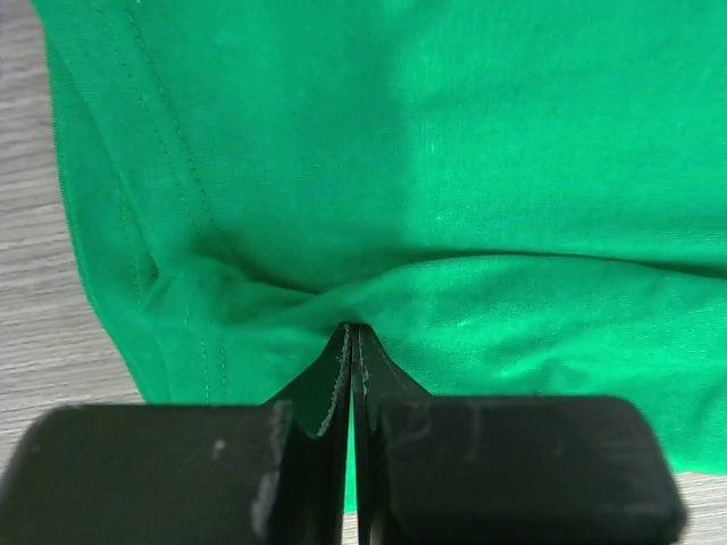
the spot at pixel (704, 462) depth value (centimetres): 17
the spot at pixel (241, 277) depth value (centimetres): 14
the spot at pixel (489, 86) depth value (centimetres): 12
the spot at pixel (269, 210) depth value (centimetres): 13
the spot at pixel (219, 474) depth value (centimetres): 3
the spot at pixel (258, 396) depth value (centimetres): 16
